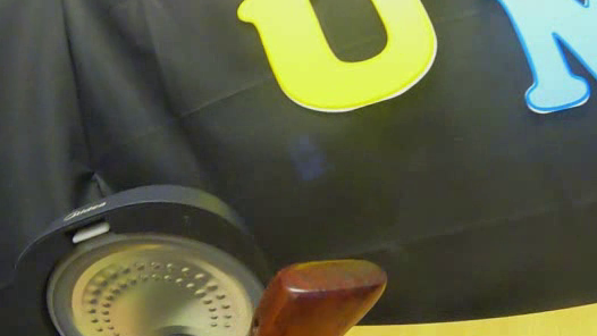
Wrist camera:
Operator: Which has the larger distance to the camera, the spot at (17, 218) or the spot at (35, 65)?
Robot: The spot at (35, 65) is more distant.
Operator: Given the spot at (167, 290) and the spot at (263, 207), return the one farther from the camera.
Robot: It's the spot at (263, 207).
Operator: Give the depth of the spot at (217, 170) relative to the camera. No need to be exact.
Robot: Approximately 701 mm.
